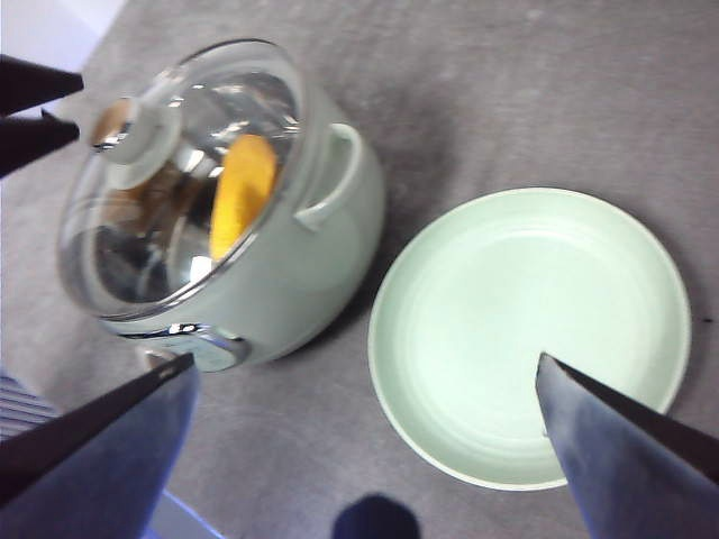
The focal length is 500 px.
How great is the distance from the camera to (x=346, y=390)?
396 mm

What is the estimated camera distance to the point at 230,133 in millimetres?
461

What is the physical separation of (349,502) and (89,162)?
346 mm

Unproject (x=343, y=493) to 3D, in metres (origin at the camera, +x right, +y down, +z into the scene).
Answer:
(-0.018, 0.161, 0.363)

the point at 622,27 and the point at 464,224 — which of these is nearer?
the point at 464,224

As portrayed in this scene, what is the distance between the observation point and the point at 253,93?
0.433 m

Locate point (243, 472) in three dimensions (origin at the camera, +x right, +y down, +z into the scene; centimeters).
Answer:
(-10.1, 16.5, 40.9)

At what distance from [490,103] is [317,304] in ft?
0.767

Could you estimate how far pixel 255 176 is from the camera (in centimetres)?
43.1

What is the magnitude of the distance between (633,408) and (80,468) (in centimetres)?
10.1

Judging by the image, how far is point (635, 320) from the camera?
1.021 ft

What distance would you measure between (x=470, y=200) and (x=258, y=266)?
184 millimetres

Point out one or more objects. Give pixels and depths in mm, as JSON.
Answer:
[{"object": "yellow-orange corn", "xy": [246, 193], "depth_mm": 422}]

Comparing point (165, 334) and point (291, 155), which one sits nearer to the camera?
point (291, 155)

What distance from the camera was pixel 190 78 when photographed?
43.3cm

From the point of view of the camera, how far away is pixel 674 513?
3.28 inches

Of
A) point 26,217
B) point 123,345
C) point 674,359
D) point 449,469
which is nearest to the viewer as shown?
point 674,359

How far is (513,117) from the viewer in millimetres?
424
